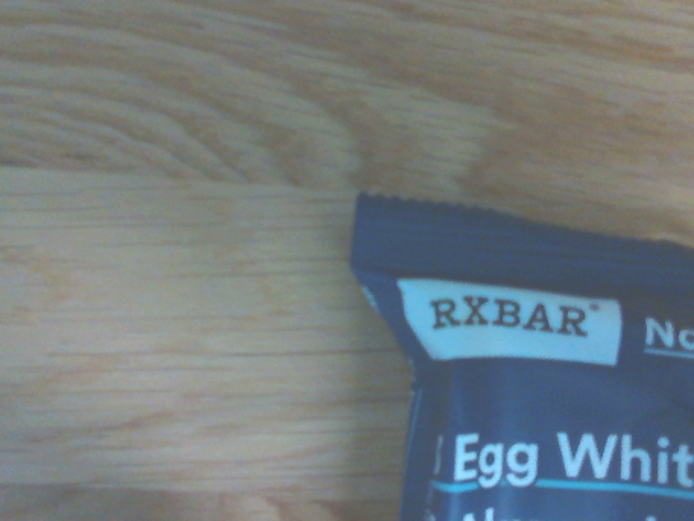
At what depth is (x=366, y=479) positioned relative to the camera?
159mm

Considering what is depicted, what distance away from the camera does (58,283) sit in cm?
16.1

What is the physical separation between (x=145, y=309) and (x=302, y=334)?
2.8 cm

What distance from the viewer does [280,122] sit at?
16.5 cm

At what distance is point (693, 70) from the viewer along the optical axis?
0.166 metres

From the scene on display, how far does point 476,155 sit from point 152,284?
62 mm

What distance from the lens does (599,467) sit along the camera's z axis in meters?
0.135

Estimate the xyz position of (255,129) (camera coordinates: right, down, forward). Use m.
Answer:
(-0.016, -0.023, 0.164)

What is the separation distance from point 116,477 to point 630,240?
3.75 inches

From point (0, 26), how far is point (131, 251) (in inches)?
1.83

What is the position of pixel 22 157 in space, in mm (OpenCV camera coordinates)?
(-57, -18, 164)

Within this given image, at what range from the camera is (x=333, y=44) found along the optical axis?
166 mm

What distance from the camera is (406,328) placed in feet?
0.461

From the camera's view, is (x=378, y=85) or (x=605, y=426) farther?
(x=378, y=85)

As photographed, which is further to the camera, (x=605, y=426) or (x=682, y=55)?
(x=682, y=55)

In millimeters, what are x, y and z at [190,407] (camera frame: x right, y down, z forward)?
(-27, 26, 159)

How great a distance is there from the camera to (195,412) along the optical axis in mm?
159

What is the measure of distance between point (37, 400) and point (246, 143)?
0.057 metres

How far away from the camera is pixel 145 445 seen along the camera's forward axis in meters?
0.159

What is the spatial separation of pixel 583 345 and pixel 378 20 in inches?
2.76
